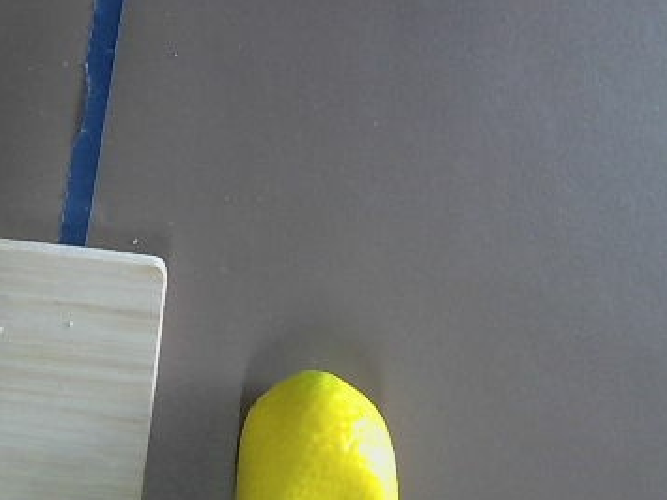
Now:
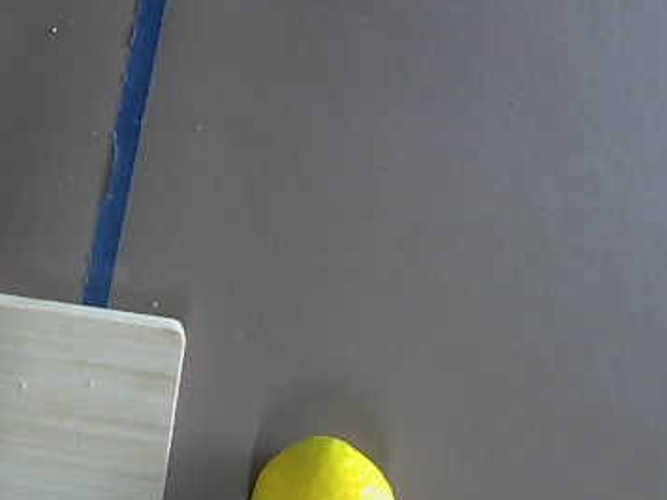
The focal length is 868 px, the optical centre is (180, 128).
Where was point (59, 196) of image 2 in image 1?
[30, 131]
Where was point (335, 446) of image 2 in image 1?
[325, 380]
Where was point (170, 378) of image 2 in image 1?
[152, 316]
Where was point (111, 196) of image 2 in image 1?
[85, 130]
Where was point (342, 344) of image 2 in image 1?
[332, 277]
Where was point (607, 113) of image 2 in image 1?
[605, 27]
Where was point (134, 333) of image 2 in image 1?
[114, 271]
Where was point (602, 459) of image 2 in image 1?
[603, 387]
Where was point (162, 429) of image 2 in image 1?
[146, 369]
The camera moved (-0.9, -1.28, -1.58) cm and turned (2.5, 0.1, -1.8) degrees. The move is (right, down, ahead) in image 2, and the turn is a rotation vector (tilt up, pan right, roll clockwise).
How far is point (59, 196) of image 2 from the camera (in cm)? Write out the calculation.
Same point in image 1: (30, 131)
Lens distortion: small
Without the rotation = (30, 131) rotated by (-2.5, -0.1, 1.8) degrees = (28, 164)
Shift in y = 164 - 196 = -32 px
Pixels from centre = 164 - 128 = 36 px
Depth = (focal length * move down - pixels from centre * move ahead) / shift = (868 * (-1.28) - 36 * (-1.58)) / (-32) = (-1111.04 - (-56.88)) / (-32) = -1054.16 / (-32) = 32.9 cm
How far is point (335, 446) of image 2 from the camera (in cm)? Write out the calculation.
Same point in image 1: (325, 380)
Lens distortion: small
Without the rotation = (325, 380) rotated by (-2.5, -0.1, 1.8) degrees = (317, 426)
Shift in y = 426 - 446 = -20 px
Pixels from centre = 426 - 128 = 298 px
Depth = (focal length * move down - pixels from centre * move ahead) / shift = (868 * (-1.28) - 298 * (-1.58)) / (-20) = (-1111.04 - (-470.84)) / (-20) = -640.2 / (-20) = 32.0 cm
